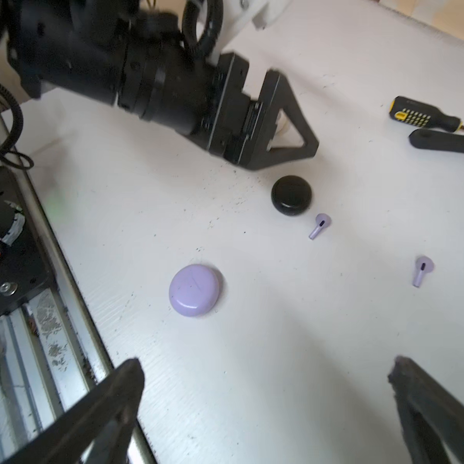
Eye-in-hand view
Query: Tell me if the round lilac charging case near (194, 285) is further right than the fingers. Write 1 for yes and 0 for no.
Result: 0
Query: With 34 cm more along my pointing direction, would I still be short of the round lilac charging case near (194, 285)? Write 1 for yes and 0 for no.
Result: 0
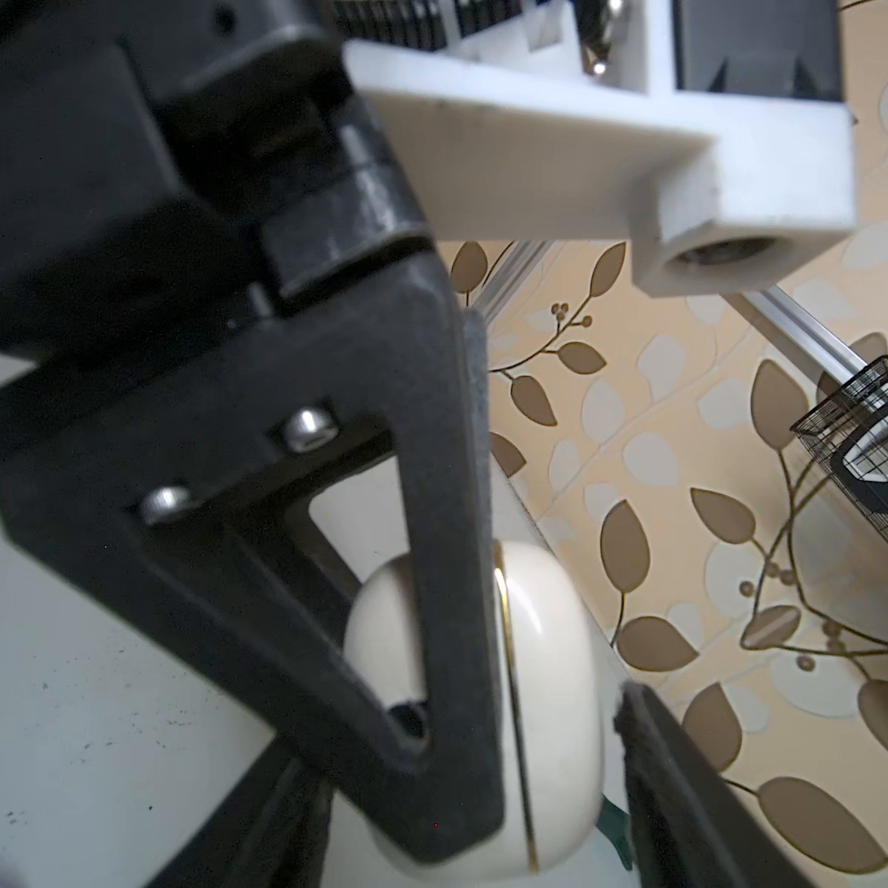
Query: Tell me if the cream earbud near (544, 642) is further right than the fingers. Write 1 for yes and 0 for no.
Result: 1
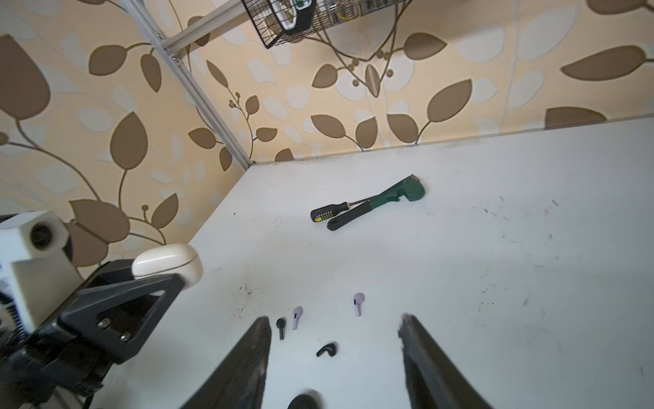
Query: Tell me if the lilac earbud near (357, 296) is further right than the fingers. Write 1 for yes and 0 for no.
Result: 1
